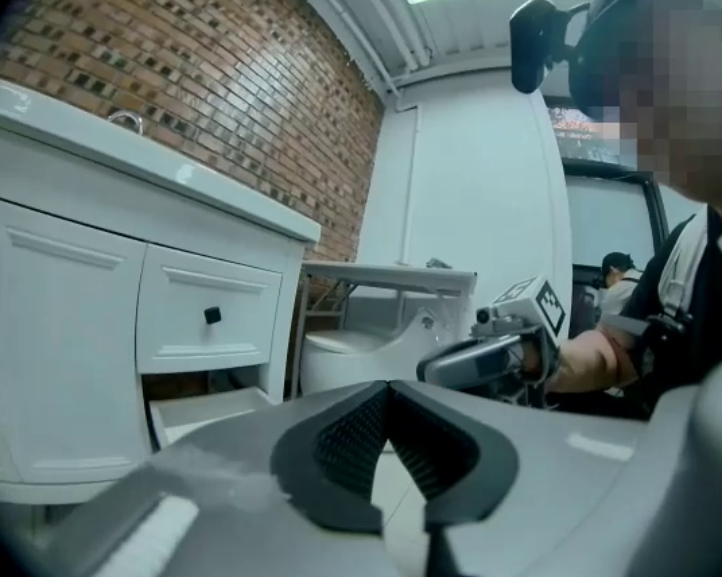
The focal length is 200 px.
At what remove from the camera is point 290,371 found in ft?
3.394

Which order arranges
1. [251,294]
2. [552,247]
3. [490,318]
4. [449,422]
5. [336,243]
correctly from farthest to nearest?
[336,243]
[552,247]
[251,294]
[490,318]
[449,422]

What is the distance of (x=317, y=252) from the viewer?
1.193 m

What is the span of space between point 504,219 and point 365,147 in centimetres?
116.9

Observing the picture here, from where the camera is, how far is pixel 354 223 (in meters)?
1.440

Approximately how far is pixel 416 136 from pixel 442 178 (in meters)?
0.481

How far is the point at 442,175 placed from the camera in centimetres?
116.7

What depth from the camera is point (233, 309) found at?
39.8 centimetres

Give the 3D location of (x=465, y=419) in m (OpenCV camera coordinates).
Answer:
(0.037, 0.049, 0.063)

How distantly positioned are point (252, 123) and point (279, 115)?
0.575 ft

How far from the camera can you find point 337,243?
1.328 m

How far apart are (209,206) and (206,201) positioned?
18mm

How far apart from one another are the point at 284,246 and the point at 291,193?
65.2 cm

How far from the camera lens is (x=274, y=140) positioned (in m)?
0.825

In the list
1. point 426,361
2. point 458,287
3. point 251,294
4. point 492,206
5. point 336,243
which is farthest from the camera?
point 336,243

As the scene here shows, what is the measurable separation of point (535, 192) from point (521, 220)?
0.661 ft

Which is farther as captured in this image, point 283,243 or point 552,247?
point 552,247

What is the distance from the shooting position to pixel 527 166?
2.818ft

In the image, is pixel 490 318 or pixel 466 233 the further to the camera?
pixel 466 233

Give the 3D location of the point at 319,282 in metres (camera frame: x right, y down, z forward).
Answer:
(-0.231, -0.033, 1.137)

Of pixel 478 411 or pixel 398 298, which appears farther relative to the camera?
pixel 398 298

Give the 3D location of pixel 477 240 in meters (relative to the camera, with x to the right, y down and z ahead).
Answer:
(0.658, -0.267, 1.024)

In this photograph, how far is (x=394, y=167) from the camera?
1390 millimetres
